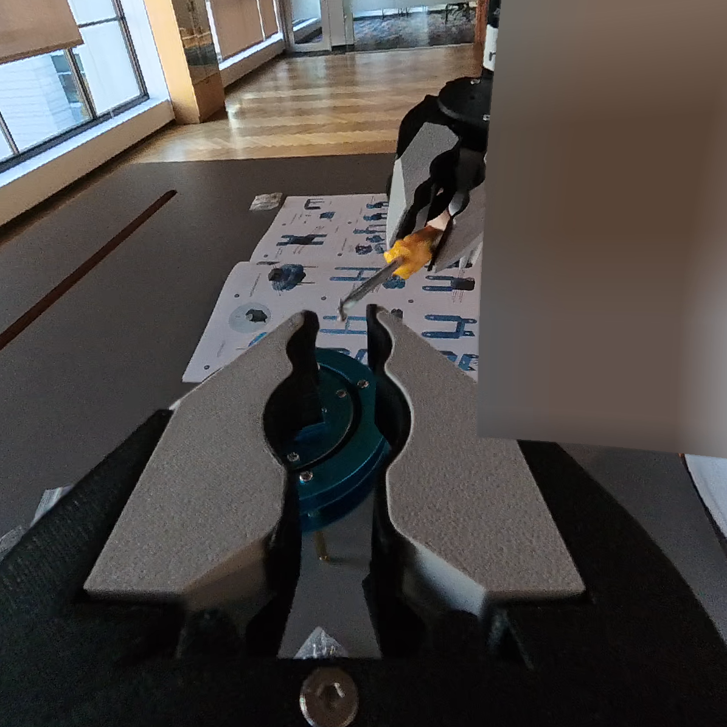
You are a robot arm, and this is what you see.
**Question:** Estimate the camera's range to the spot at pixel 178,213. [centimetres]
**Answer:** 71.5

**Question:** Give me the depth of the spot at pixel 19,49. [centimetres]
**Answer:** 389.0

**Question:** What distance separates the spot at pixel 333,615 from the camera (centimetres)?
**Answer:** 26.2

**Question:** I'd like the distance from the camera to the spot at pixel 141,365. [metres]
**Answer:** 0.437

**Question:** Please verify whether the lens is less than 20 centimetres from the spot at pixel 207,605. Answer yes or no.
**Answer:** Yes

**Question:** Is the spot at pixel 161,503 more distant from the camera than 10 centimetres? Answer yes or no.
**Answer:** No

